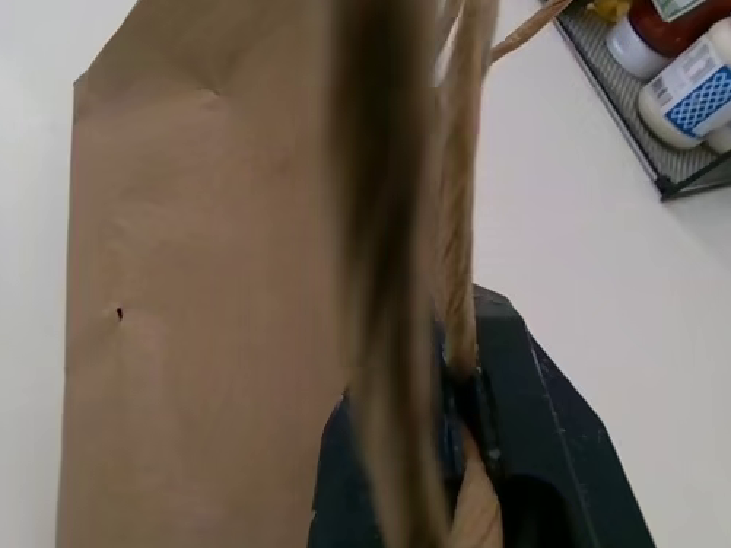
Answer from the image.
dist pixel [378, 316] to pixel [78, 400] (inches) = 5
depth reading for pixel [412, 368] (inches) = 3
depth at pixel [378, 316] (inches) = 3
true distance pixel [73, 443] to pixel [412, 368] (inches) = 5
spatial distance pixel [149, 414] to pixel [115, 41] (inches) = 4
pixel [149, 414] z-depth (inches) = 5
